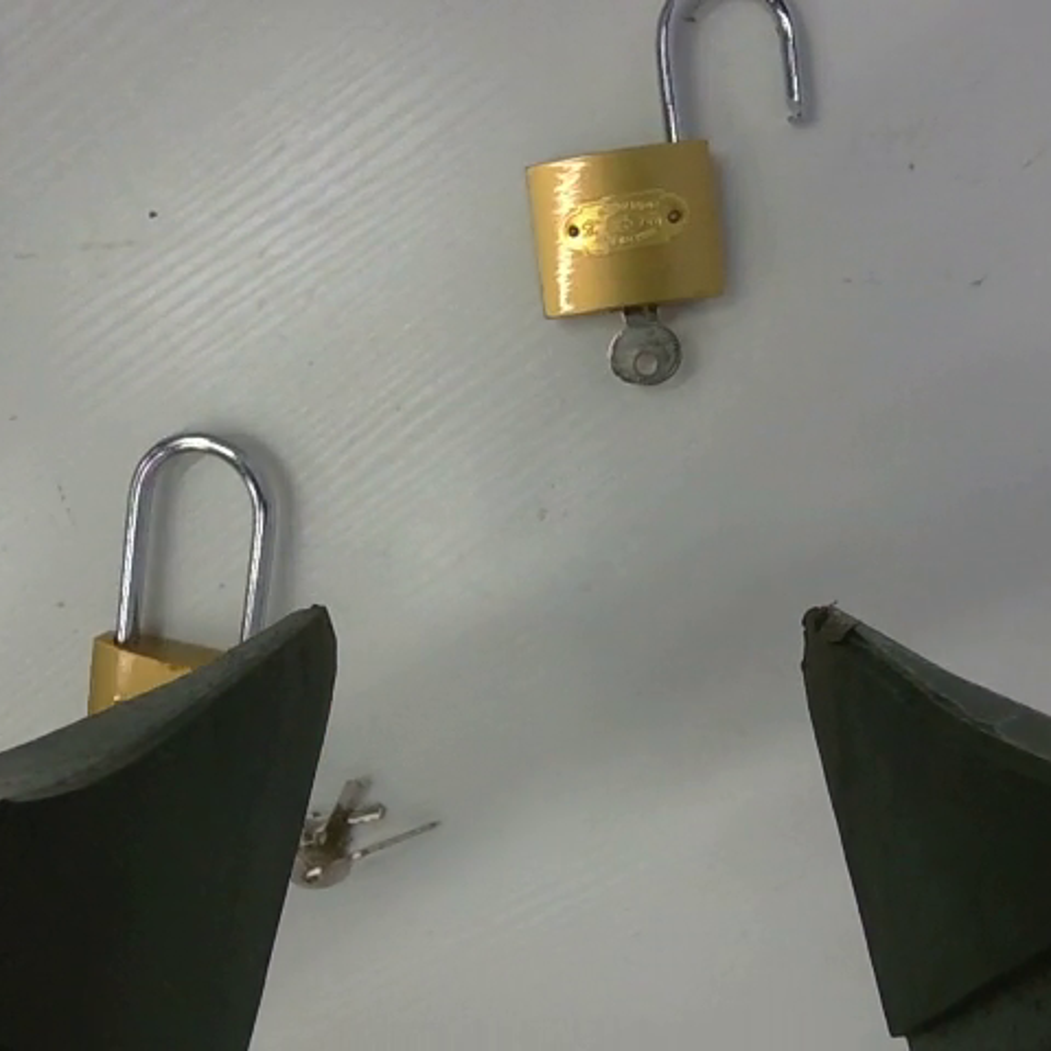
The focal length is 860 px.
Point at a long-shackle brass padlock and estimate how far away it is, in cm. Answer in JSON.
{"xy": [629, 224], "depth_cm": 21.9}
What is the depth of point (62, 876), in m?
0.070
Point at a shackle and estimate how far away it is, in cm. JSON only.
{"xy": [187, 443], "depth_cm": 25.5}
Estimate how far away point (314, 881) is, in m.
0.279
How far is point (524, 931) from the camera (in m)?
0.282
